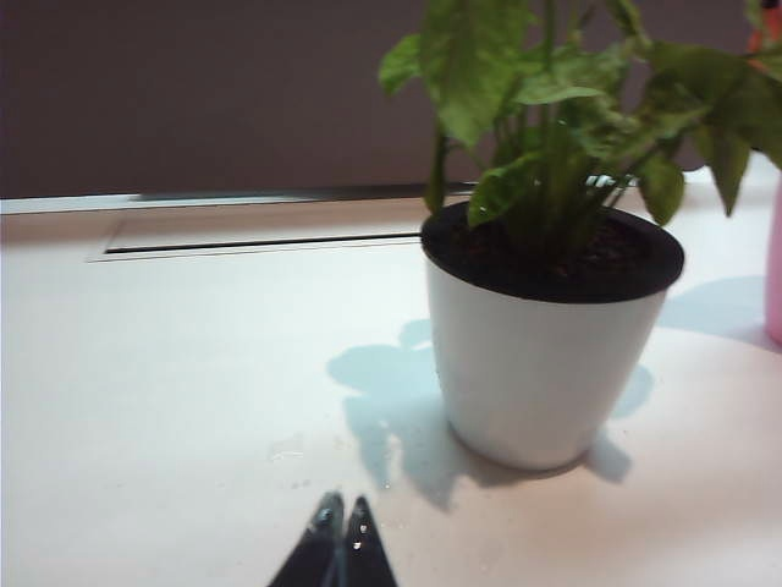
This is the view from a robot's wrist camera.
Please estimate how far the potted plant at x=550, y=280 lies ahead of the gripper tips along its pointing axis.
6.2 in
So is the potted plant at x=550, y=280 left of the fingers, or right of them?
right
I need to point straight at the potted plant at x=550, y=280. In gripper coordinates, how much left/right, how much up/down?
2.9 in right, 1.4 in down
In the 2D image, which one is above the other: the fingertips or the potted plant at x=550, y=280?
the potted plant at x=550, y=280
